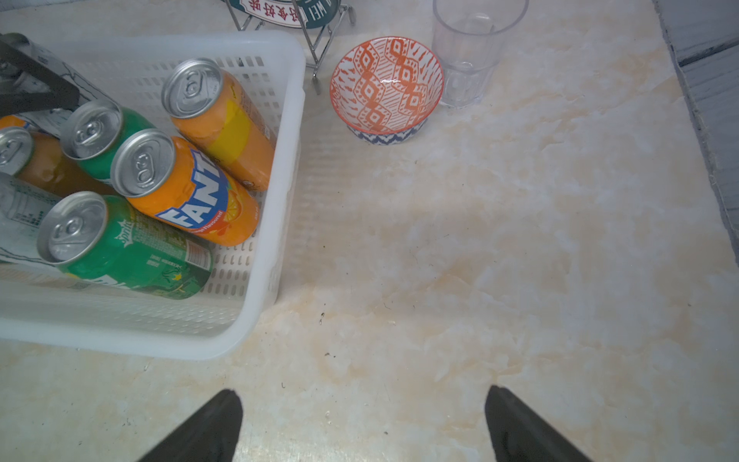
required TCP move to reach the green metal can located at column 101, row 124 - left: 21.3 cm, up: 7.5 cm, forward: 16.0 cm
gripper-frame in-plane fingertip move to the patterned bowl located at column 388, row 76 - right: 2.5 cm, up: 11.5 cm
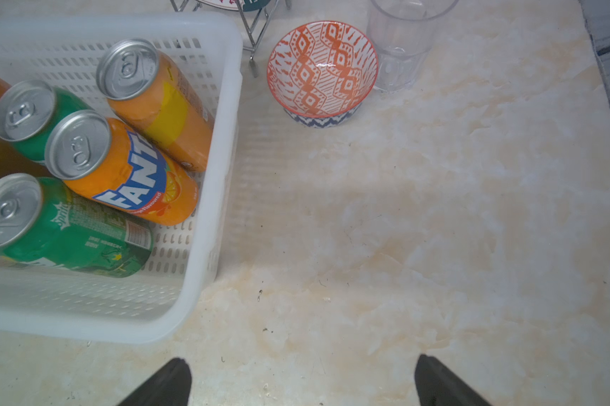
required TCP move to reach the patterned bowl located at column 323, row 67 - right: 2.1 cm, up: 11.7 cm, forward: 27.7 cm
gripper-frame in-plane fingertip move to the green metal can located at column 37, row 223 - left: 18.5 cm, up: 1.4 cm
